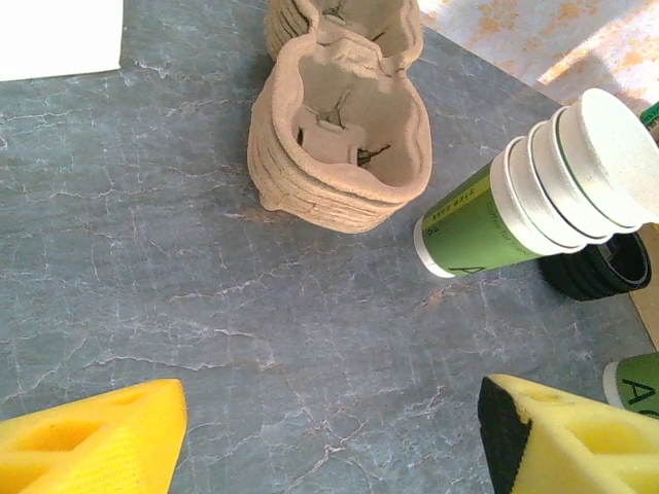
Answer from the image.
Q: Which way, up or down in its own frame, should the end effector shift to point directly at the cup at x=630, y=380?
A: down
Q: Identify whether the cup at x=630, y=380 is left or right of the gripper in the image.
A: right
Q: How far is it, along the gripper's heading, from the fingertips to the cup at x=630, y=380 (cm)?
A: 23.5
